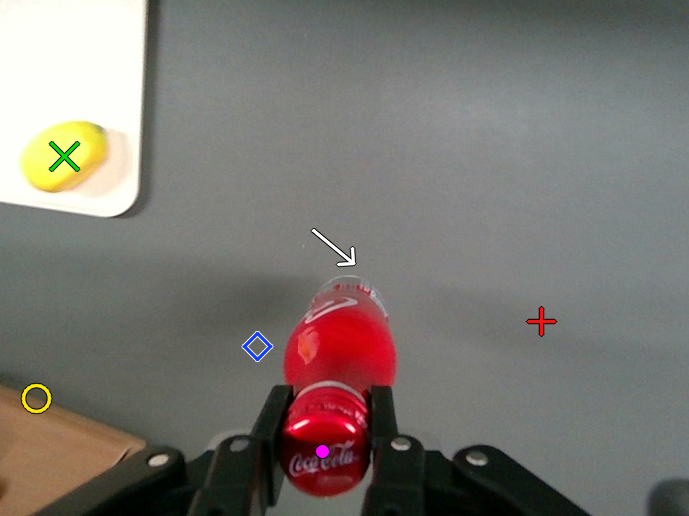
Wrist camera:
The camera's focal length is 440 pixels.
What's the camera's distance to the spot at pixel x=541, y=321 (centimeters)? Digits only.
47.6
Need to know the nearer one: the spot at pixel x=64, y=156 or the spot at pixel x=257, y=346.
spot at pixel x=64, y=156
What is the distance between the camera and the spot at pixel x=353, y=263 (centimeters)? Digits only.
46.4
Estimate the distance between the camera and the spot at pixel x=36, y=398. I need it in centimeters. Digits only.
50.1
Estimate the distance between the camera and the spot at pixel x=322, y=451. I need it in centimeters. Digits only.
12.1
